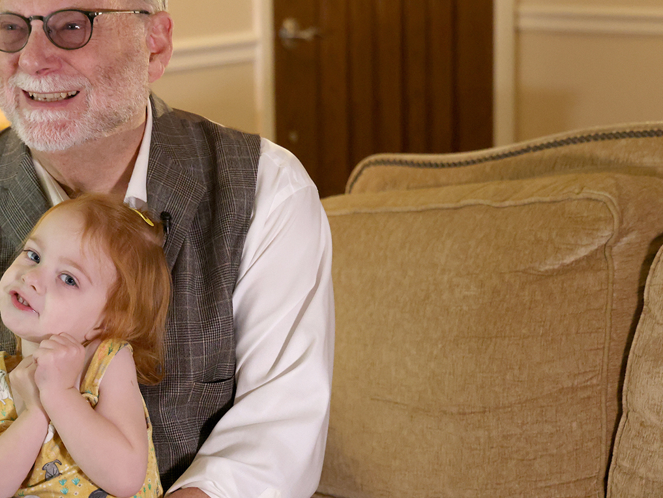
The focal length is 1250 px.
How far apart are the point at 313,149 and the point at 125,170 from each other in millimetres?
2422

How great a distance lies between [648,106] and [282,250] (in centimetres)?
281

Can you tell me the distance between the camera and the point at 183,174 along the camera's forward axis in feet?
4.87

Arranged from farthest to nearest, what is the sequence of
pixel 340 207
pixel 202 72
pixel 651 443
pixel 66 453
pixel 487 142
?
pixel 487 142, pixel 202 72, pixel 340 207, pixel 651 443, pixel 66 453

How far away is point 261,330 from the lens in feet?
4.72

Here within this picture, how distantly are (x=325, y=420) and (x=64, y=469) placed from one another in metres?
0.32

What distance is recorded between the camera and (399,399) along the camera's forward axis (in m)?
1.71

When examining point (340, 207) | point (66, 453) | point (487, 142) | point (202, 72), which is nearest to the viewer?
point (66, 453)

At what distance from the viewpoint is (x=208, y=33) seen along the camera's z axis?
3.60 metres

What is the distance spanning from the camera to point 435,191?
1.85 metres

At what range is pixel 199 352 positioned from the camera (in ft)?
4.67

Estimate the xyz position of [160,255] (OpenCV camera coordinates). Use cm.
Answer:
(-18, 1, 135)

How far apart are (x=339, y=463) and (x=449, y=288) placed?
303 mm

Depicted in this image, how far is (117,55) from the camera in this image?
1.47 m

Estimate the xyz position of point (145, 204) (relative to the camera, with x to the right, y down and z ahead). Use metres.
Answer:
(-0.22, -0.05, 1.46)

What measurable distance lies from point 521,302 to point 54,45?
68cm

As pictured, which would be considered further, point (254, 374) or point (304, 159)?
point (304, 159)

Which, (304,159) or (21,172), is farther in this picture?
(304,159)

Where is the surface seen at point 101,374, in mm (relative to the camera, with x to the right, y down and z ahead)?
(-235, 128, 1268)

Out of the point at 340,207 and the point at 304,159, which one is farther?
the point at 304,159

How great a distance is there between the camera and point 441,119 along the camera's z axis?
4.26 metres

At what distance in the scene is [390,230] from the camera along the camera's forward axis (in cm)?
179

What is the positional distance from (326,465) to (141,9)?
2.31 feet
